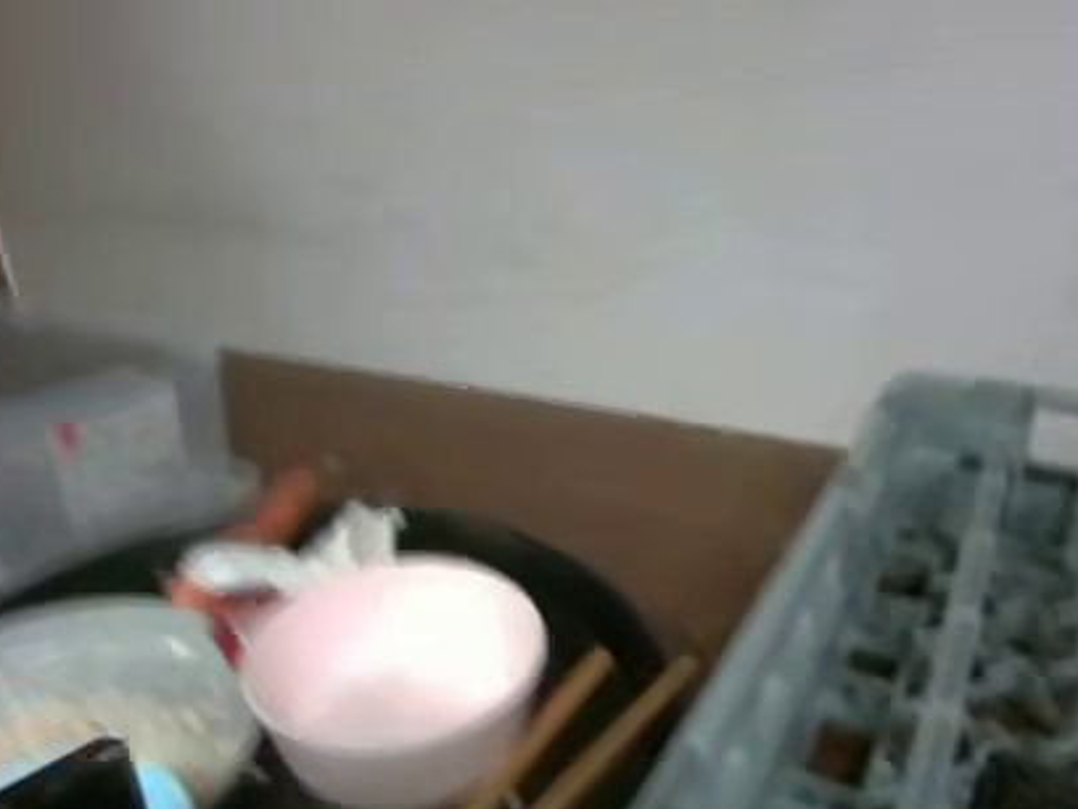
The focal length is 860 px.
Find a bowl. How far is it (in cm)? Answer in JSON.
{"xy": [389, 672], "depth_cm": 39.3}
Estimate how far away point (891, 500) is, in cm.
46.6
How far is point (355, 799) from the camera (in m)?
0.321
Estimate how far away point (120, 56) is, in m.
0.797
